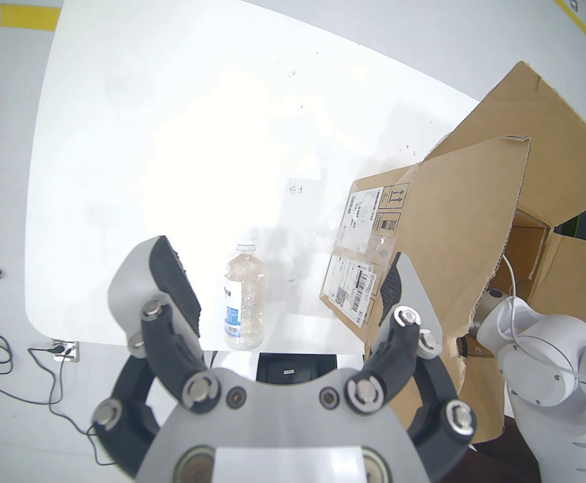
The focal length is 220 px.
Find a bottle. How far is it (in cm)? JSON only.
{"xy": [245, 271], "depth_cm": 32.5}
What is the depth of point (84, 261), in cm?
33.2
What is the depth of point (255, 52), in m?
0.344
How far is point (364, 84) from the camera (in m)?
0.392
